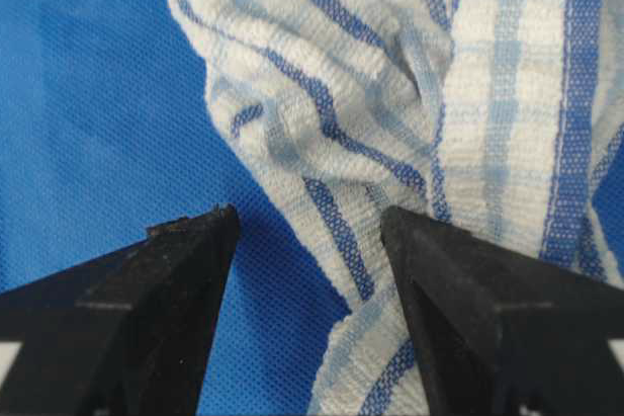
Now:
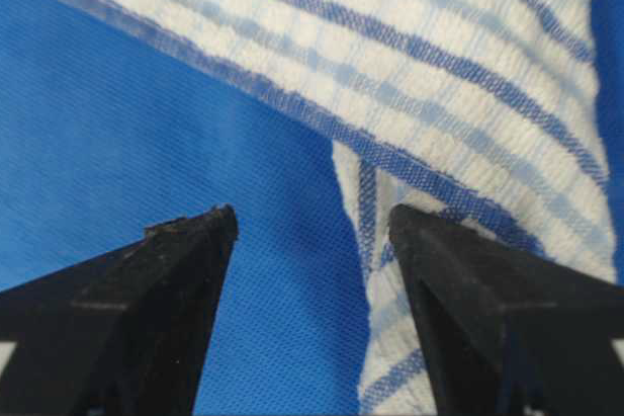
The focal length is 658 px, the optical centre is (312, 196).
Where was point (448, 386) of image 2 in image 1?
on the gripper
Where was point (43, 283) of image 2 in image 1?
on the gripper
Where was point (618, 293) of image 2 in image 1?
on the gripper
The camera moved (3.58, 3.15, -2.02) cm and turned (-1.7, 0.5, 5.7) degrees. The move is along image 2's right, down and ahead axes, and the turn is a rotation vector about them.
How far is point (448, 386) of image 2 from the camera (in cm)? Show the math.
Same point in image 1: it moves with the camera, so can't triangulate
Depth by eye ≈ 12.2 cm
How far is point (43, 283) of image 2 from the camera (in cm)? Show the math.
Same point in image 1: it moves with the camera, so can't triangulate
Depth by eye ≈ 9.1 cm
